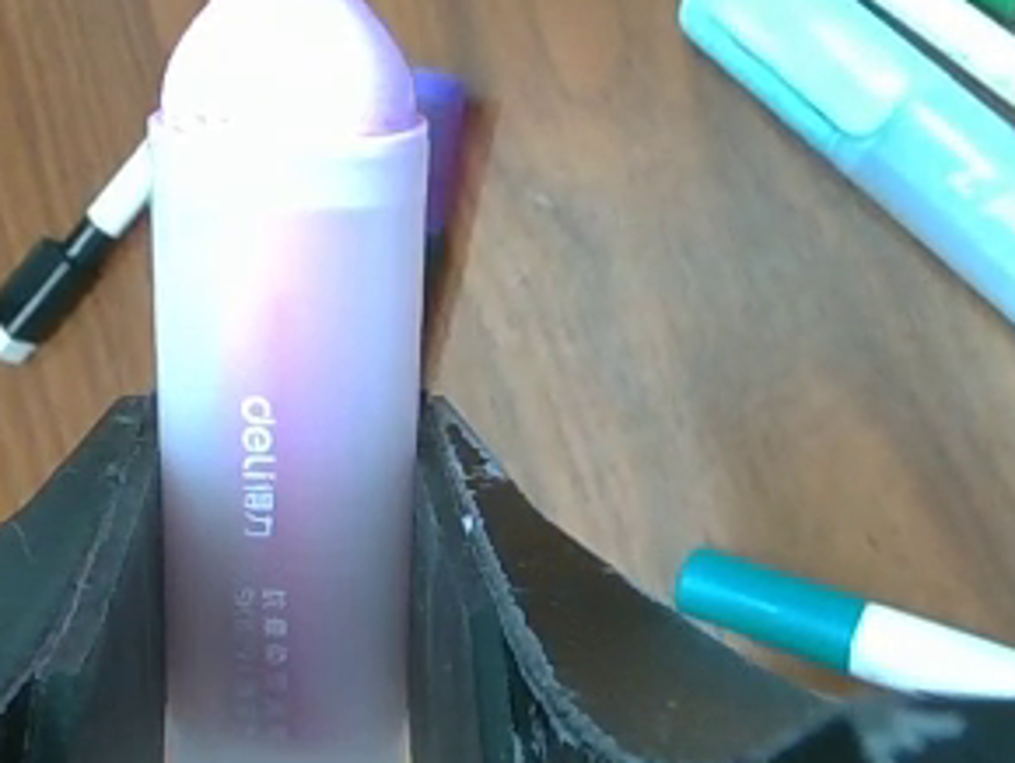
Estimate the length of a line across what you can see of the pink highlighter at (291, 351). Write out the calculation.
Actual span ≈ 2.3 cm
Edges: (159, 351), (418, 351)
Apparent span = 418 - 159 = 259 px
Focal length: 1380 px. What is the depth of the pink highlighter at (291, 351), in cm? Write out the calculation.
Distance from the camera = focal length · actual span / apparent span = 1380 · 2.3 / 259 = 12.3 cm
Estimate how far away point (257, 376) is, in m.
0.120
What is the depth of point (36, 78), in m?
0.343
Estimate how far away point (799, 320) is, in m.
0.248
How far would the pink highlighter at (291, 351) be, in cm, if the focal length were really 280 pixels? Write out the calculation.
Distance from the camera = focal length · actual span / apparent span = 280 · 2.3 / 259 = 2.5 cm
